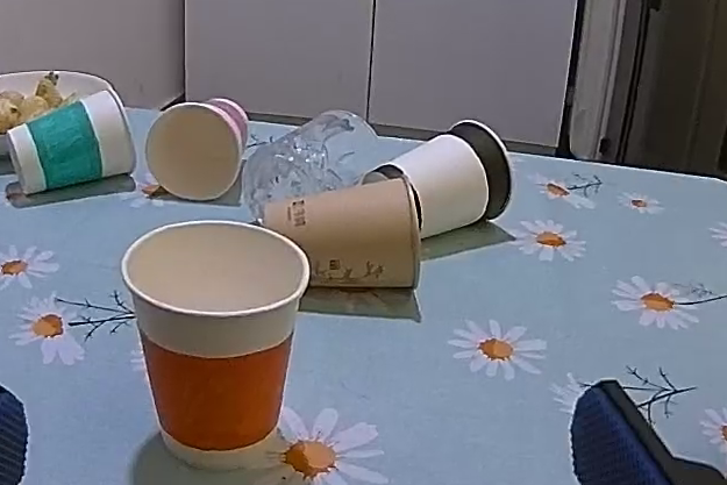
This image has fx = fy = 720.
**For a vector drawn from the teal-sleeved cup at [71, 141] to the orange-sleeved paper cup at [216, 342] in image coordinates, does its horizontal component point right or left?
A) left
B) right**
B

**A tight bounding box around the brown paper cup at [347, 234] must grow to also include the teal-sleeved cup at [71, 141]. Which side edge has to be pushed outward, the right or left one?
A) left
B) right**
A

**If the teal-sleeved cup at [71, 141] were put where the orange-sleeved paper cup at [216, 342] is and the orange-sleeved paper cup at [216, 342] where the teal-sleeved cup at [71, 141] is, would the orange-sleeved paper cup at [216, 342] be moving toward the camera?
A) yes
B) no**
B

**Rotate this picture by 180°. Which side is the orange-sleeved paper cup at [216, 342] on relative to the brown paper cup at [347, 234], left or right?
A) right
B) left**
A

